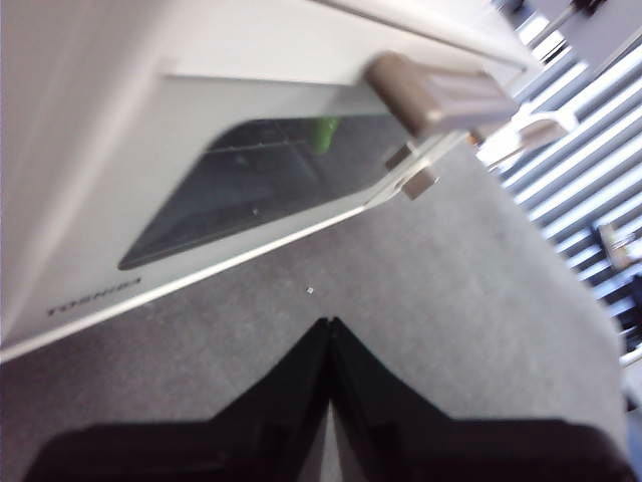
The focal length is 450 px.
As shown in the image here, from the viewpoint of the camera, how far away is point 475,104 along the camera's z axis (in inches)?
6.87

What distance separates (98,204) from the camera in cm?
12.3

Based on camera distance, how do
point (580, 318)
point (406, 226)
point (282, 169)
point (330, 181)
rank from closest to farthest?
point (282, 169), point (330, 181), point (406, 226), point (580, 318)

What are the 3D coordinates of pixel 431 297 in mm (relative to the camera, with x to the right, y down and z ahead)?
(105, 57, 463)

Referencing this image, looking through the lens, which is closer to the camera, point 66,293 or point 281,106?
point 281,106

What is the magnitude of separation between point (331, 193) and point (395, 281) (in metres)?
0.174

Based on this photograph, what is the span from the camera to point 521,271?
0.669 meters

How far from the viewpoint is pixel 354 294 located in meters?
0.387

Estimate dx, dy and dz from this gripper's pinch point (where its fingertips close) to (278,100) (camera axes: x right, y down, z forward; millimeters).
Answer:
(-16, -71, 11)

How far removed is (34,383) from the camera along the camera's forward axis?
0.675 ft

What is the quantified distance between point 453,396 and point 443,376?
18 mm

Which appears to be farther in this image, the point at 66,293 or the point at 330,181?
the point at 330,181

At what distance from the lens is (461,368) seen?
424mm

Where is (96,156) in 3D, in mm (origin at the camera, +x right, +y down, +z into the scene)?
(-52, -19, 103)

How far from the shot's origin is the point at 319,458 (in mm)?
104

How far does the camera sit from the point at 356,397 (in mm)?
86

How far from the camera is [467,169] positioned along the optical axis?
0.782 metres

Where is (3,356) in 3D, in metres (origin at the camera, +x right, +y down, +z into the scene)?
(-0.122, 0.043, 0.171)

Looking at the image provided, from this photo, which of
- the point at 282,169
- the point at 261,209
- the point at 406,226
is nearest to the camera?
the point at 282,169

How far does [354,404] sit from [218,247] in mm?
167

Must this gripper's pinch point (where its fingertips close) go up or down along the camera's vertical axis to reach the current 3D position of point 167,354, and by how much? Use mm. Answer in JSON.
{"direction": "down", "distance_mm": 33}

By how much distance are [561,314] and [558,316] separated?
0.018 meters

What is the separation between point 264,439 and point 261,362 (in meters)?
0.238

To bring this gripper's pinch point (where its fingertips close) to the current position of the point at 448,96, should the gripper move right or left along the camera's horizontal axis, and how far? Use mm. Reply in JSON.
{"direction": "right", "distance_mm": 40}

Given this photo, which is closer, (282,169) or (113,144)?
(113,144)

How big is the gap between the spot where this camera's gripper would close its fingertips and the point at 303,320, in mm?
212
